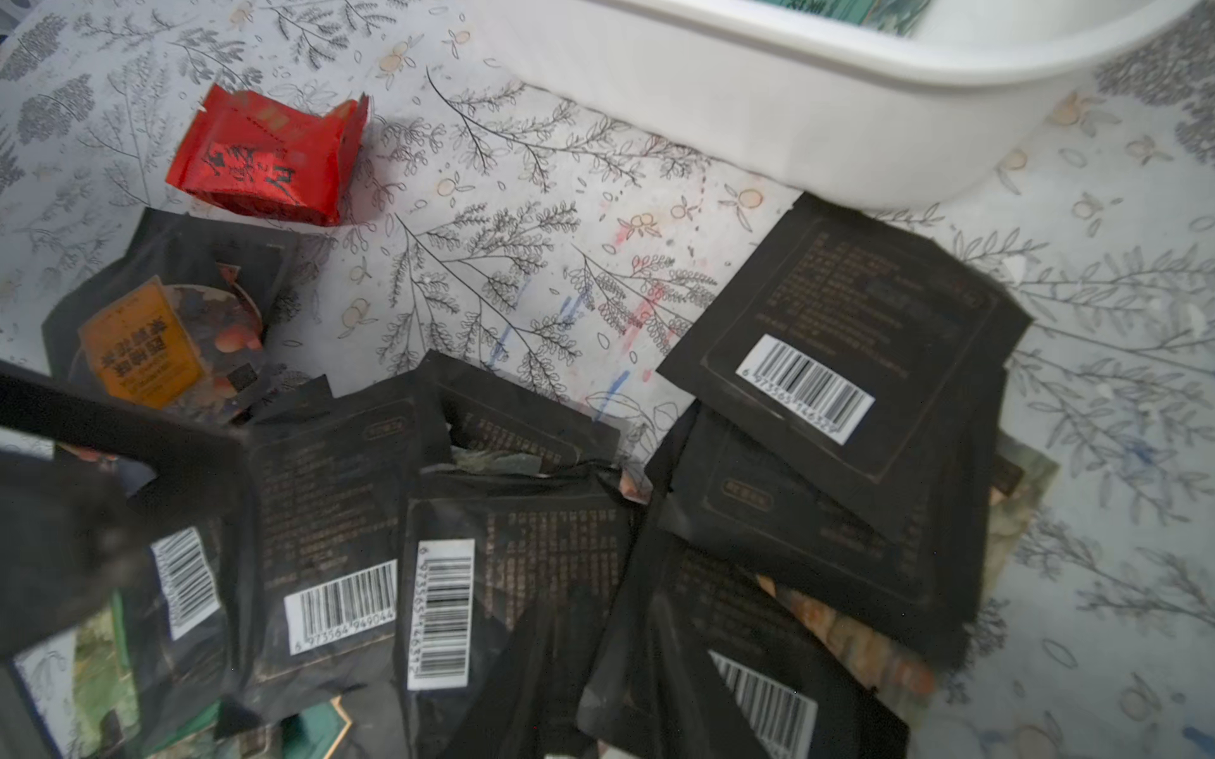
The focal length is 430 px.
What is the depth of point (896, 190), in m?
0.136
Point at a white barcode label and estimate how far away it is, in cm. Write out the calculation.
Pixel: (440, 628)
Edges: (412, 613), (471, 616)
Span in the image = √((471 - 412)² + (616 - 613)²) = 59 px
Real span ≈ 1.8 cm
Depth = focal length · real span / span in the image = 430 · 1.8 / 59 = 13.1 cm
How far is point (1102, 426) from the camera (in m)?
0.123
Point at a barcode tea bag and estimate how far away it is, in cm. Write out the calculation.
Pixel: (850, 346)
Edges: (778, 454), (933, 242)
Span in the image = √((933 - 778)² + (454 - 242)²) = 263 px
Real span ≈ 8.6 cm
Depth = focal length · real span / span in the image = 430 · 8.6 / 263 = 14.1 cm
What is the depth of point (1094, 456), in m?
0.122
